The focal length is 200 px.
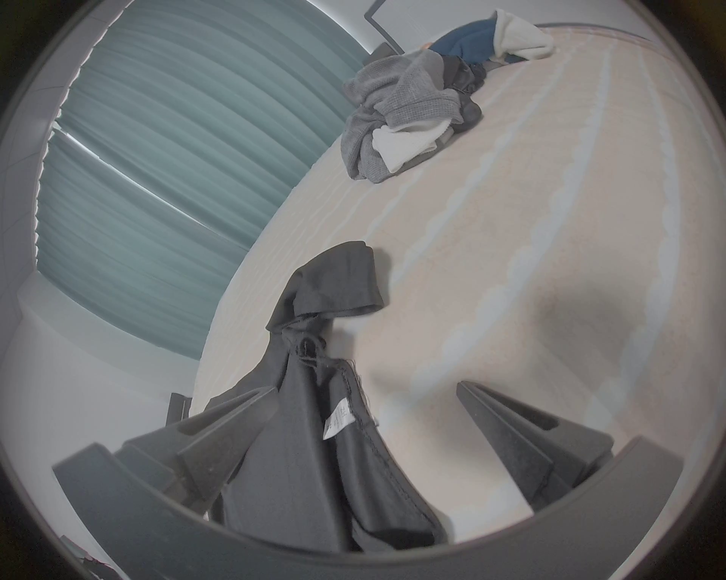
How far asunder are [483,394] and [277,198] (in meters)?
1.539

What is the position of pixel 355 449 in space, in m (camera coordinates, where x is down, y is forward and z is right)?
(0.103, 0.106, -0.005)

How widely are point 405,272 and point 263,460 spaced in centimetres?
24.2

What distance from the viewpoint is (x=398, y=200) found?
0.657 ft

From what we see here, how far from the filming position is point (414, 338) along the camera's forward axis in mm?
120

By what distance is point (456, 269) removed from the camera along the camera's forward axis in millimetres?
120

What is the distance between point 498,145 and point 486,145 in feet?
0.047

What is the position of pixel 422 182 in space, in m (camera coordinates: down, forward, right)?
(-0.113, 0.185, 0.063)

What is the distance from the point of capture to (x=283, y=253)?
16.70 inches

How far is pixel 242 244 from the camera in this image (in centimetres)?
136.3

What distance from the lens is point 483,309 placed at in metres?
0.098

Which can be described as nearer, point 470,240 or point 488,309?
point 488,309

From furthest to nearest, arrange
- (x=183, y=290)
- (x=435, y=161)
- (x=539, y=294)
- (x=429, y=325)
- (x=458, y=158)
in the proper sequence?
(x=183, y=290), (x=435, y=161), (x=458, y=158), (x=429, y=325), (x=539, y=294)

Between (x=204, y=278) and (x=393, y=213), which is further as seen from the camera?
(x=204, y=278)

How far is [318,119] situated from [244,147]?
0.527 meters

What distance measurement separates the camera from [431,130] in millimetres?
171

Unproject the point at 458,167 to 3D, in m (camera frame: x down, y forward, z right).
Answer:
(-0.118, 0.157, 0.092)

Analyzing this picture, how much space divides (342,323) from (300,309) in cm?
4.1

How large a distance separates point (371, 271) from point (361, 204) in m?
0.150

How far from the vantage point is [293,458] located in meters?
0.130

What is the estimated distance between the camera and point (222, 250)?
1.323 meters

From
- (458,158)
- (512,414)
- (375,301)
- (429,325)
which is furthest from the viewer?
(458,158)
